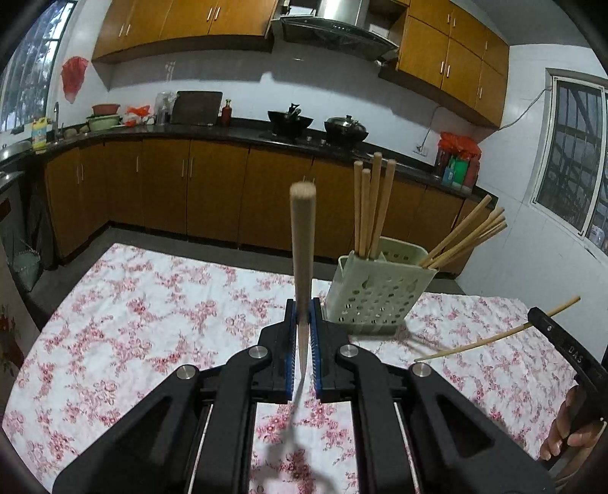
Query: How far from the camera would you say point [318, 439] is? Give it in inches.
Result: approx. 7.6in
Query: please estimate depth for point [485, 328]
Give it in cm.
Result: approx. 40.8cm
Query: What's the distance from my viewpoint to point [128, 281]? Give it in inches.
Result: approx. 12.4in
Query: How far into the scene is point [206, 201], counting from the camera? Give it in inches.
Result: approx. 55.5in
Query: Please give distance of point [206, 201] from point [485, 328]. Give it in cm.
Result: approx. 153.7cm
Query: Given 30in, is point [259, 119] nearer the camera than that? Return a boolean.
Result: false
